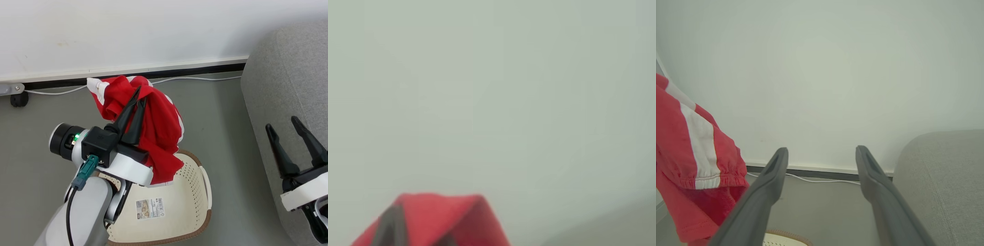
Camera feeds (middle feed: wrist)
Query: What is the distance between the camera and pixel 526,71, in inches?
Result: 27.9
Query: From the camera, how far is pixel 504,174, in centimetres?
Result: 72.4
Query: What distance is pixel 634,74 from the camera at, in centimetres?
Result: 86.4
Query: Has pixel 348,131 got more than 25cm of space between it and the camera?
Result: yes
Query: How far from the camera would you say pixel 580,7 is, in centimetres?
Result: 74.7
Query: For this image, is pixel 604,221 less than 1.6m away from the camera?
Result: yes
